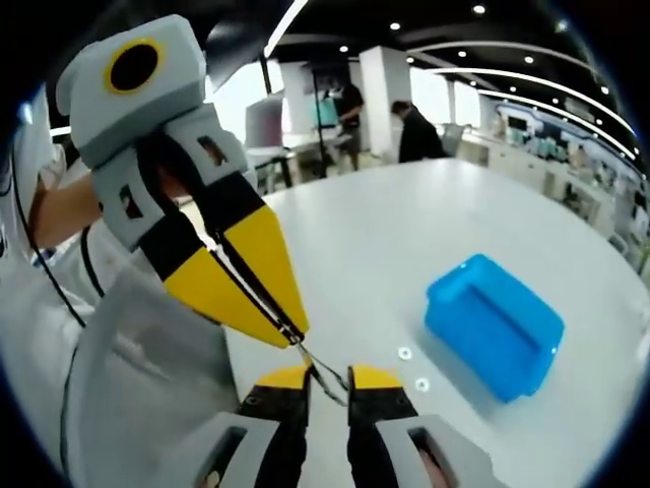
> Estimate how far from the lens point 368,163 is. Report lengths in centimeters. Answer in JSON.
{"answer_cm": 318.0}
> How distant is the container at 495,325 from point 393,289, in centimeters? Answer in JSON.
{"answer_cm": 16.0}
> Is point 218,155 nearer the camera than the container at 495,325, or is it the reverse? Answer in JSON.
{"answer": "point 218,155"}
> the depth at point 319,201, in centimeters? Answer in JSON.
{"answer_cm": 58.2}
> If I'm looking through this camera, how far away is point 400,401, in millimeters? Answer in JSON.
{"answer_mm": 66}
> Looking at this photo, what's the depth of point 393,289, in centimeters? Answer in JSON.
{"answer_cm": 29.9}
